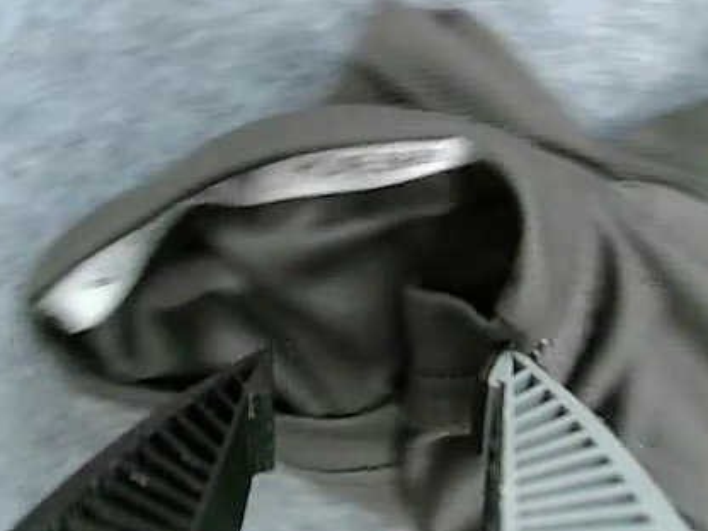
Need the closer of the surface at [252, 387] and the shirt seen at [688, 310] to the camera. surface at [252, 387]
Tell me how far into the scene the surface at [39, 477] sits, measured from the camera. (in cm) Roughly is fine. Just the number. 16
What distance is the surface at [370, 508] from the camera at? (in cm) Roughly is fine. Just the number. 16
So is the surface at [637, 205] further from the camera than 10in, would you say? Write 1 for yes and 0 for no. 0
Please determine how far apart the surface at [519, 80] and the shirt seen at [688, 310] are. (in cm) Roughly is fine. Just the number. 6
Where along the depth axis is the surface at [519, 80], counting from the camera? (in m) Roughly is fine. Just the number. 0.16
